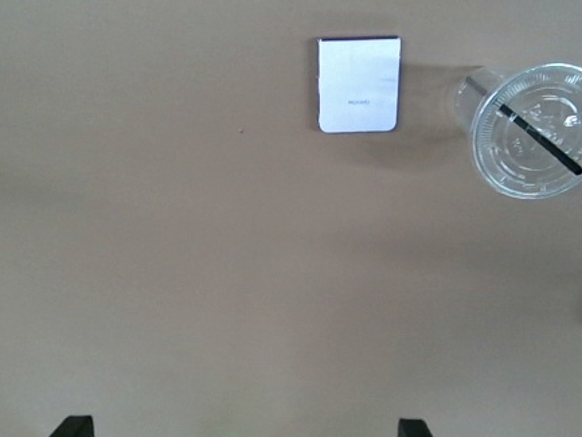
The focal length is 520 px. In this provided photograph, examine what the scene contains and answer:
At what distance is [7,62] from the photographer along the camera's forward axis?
504mm

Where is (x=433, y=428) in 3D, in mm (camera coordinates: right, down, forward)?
(186, 274, 666)

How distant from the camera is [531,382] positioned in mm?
633

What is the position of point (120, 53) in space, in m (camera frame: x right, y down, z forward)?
(-0.162, -0.157, 0.498)

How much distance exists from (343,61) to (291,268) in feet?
0.748

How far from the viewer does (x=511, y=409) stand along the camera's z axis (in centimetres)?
65.0

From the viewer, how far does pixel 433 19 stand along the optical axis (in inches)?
18.93

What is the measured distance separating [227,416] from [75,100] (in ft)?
1.399

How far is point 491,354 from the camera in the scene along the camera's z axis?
619 millimetres

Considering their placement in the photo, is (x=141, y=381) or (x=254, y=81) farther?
(x=141, y=381)

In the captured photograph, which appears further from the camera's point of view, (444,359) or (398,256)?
(444,359)

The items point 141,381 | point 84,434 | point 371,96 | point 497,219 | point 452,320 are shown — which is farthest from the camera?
point 141,381

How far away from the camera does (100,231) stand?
57.1 cm

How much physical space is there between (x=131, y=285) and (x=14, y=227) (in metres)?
0.142

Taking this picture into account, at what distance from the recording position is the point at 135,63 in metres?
0.502

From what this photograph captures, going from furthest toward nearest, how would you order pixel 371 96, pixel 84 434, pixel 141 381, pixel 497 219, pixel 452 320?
1. pixel 141 381
2. pixel 452 320
3. pixel 497 219
4. pixel 371 96
5. pixel 84 434

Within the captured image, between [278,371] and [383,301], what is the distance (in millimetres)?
160

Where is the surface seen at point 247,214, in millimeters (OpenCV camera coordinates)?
(-46, -4, 558)

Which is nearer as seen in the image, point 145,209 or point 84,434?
point 84,434

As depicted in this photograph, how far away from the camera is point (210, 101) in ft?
1.686

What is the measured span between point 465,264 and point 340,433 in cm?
28.5

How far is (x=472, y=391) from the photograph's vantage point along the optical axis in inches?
25.22

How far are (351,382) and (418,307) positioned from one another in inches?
5.22
